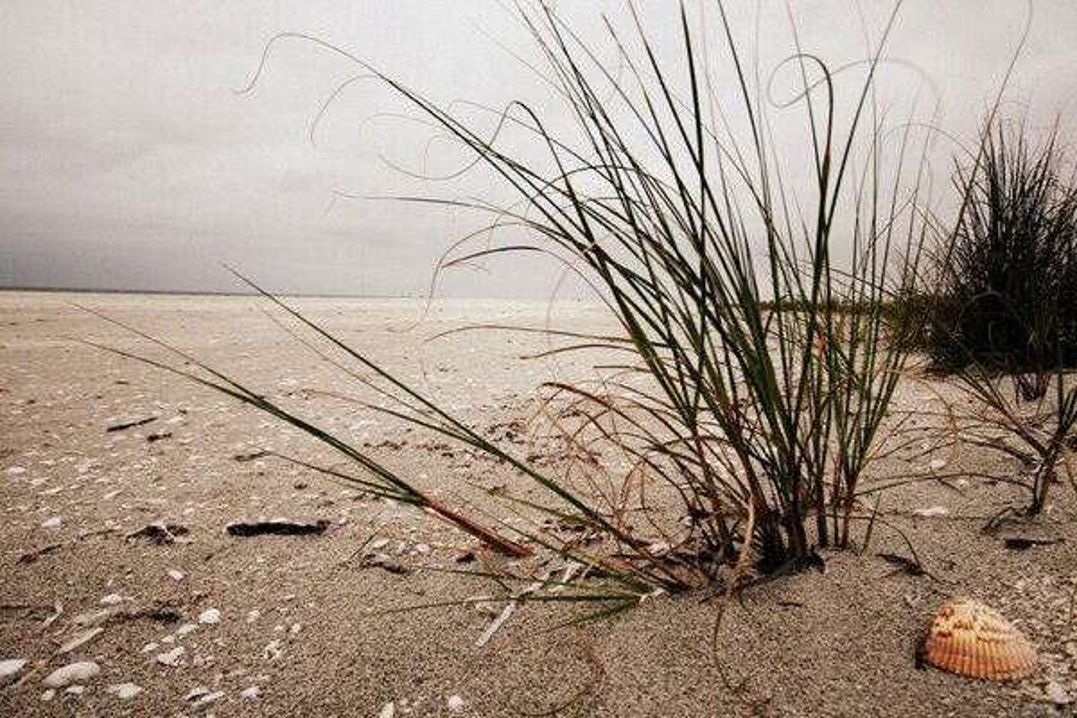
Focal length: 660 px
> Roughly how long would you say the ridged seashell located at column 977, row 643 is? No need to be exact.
Around 6 centimeters.
